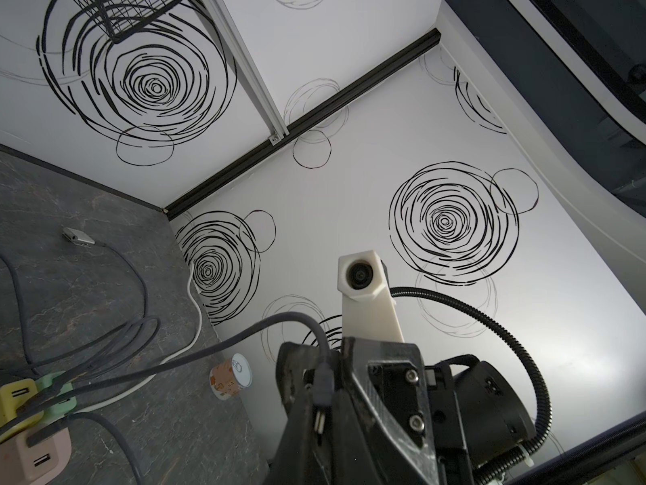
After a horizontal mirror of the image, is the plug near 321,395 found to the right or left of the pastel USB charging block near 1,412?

Left

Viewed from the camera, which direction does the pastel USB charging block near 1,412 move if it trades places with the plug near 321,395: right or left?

Right

